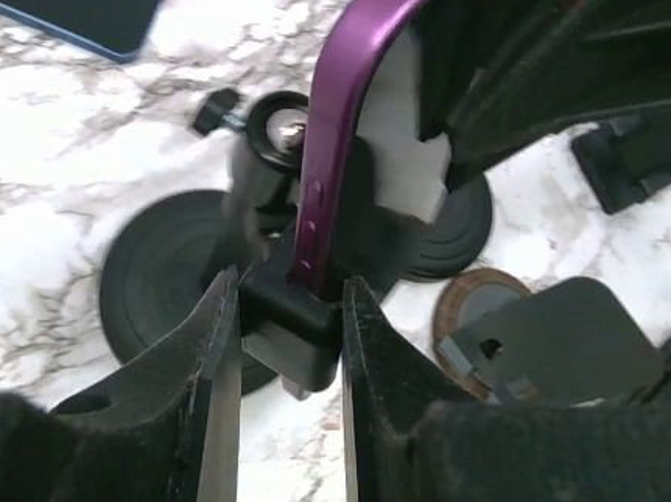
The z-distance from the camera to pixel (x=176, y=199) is 32.3 cm.
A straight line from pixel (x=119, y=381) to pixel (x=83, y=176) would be 26.0 cm long.
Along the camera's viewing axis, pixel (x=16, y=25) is 32.3 cm out.
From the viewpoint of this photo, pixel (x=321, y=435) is 33.7 cm away.
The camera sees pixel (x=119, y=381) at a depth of 8.6 cm.
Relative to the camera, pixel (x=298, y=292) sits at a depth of 13.2 cm.
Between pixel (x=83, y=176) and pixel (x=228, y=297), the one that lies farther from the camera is pixel (x=83, y=176).
